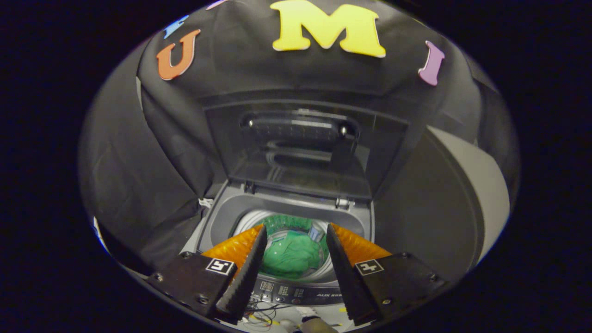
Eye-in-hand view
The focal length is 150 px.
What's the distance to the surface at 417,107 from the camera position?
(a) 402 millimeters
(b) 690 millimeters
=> (a) 402 millimeters
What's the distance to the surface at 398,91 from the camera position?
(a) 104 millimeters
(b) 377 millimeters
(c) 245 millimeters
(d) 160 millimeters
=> (b) 377 millimeters
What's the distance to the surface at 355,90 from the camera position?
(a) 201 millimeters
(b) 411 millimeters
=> (b) 411 millimeters
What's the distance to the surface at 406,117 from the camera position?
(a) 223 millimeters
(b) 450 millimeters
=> (b) 450 millimeters
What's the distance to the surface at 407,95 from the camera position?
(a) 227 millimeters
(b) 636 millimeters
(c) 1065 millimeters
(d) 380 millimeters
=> (d) 380 millimeters
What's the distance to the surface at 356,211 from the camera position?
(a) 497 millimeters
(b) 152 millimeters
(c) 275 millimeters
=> (c) 275 millimeters
